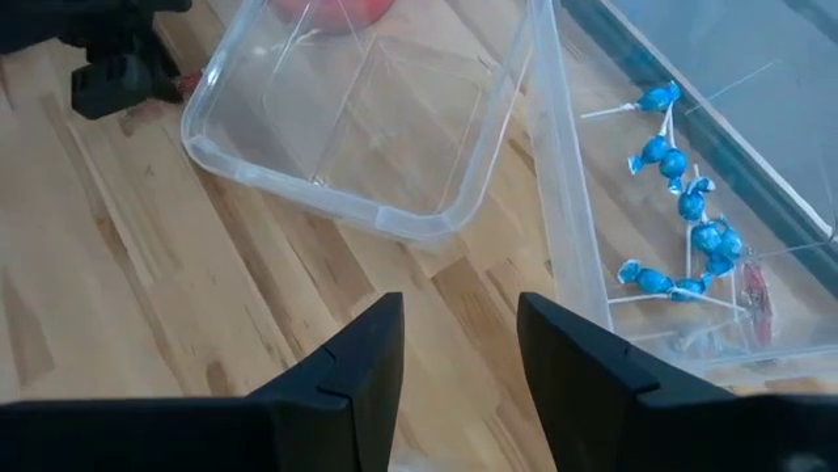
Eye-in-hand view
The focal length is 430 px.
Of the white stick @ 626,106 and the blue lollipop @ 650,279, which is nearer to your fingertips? blue lollipop
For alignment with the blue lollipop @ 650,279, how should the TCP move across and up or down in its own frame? right: 6.7 inches, down: 3.9 inches
